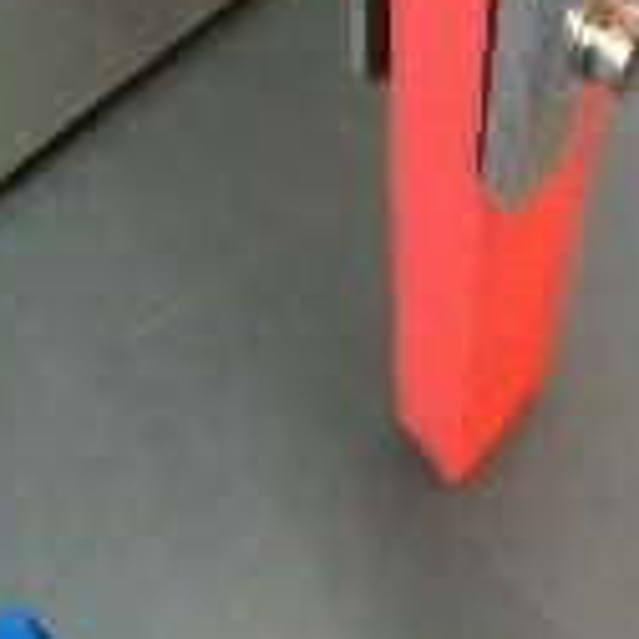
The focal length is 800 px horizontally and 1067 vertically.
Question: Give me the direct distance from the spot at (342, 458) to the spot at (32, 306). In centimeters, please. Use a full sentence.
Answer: The Euclidean distance from the spot at (342, 458) to the spot at (32, 306) measures 10.8 cm.

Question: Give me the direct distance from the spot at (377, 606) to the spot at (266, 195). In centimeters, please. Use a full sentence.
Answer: The Euclidean distance from the spot at (377, 606) to the spot at (266, 195) measures 11.4 cm.

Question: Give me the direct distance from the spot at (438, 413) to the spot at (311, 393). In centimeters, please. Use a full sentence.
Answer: The Euclidean distance from the spot at (438, 413) to the spot at (311, 393) measures 4.3 cm.

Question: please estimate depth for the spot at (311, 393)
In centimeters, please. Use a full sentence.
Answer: The spot at (311, 393) appears at a camera distance of 24.6 cm.

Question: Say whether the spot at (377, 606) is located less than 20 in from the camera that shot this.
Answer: yes

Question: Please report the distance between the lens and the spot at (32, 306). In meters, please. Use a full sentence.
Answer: From the lens, the spot at (32, 306) is about 0.266 m away.

